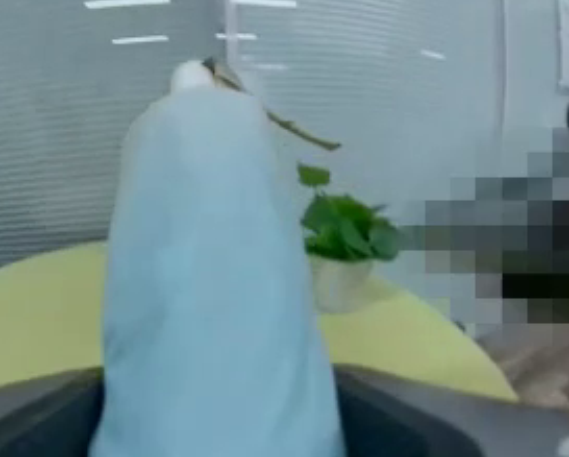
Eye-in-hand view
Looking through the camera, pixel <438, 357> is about 42.5 cm away.
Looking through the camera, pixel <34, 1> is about 49.3 cm away.
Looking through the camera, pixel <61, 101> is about 60.9 cm away.
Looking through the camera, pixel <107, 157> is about 70.2 cm away.
